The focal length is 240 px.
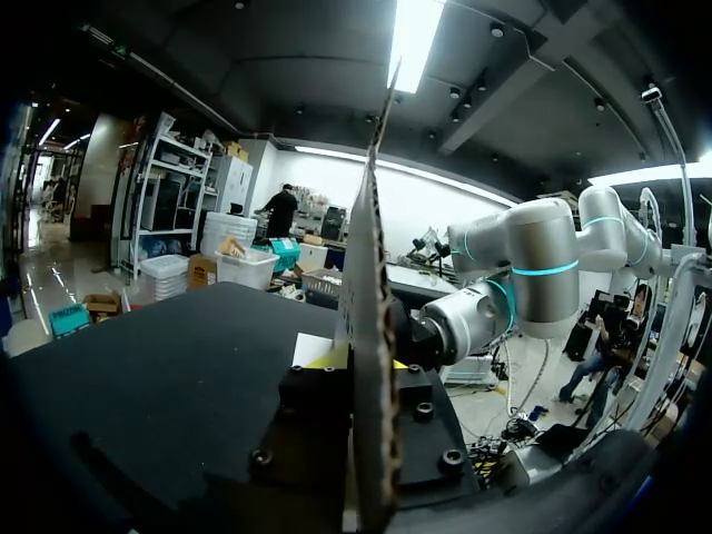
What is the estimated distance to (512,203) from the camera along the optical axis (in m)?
4.71

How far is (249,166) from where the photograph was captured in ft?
13.31

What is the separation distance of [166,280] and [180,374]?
1642 mm

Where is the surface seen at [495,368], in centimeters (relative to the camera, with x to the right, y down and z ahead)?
(128.6, 100.6, 175.5)

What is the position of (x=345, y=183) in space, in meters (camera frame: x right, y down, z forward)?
(-0.274, -1.716, 4.946)

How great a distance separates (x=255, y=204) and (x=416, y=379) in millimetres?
5087

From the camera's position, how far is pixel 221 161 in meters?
3.33

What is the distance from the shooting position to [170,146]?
2.04 m

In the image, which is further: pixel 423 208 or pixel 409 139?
pixel 423 208

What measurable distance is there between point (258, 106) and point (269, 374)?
529.3 centimetres

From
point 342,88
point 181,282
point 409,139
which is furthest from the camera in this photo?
point 409,139

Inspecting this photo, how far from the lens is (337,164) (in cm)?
492.7

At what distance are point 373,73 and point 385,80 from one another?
220 mm

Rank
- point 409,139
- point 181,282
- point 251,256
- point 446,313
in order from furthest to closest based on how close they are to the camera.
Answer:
point 409,139
point 181,282
point 251,256
point 446,313

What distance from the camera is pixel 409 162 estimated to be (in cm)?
441.7

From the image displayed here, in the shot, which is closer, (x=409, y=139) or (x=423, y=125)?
(x=423, y=125)

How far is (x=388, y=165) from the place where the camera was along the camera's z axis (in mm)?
4819

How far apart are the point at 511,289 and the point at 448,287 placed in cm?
150.2

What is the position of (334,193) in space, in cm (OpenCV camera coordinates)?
(-51.6, -149.1, 496.2)

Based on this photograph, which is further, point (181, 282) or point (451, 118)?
point (451, 118)

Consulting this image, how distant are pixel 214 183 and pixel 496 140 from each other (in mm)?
5154

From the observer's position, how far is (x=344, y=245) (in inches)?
177.06

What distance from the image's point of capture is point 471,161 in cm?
428.0
